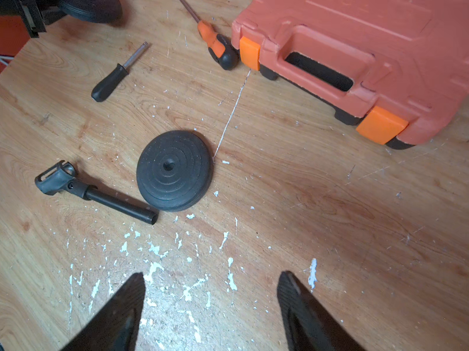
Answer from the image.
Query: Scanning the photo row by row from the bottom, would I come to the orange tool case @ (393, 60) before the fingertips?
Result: No.
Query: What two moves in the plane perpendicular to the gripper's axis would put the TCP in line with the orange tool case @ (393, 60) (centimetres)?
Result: 19.4 cm right; 9.3 cm up.
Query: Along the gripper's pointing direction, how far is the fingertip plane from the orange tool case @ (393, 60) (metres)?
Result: 0.179 m.
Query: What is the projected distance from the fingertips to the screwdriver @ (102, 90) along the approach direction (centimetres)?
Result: 31.4 cm.
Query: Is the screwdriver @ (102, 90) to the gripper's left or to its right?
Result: Left.
